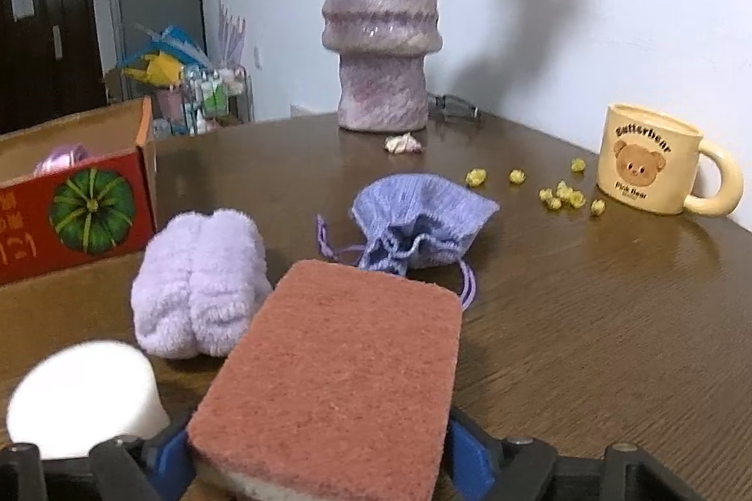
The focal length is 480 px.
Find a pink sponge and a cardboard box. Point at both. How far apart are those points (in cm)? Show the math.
Pink sponge: pixel (323, 418), depth: about 11.8 cm
Cardboard box: pixel (10, 225), depth: about 26.0 cm
Gap in the image plane: about 21.6 cm
Depth gap = 26.0 - 11.8 = 14.2 cm
Straight-line distance = sqrt(gap in the image plane^2 + depth gap^2) = sqrt(21.6^2 + 14.2^2) = 25.8 cm
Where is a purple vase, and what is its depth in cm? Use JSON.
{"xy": [381, 0], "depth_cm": 42.2}
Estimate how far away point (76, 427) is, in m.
0.139
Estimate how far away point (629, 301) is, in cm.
23.5
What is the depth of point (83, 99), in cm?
389.6
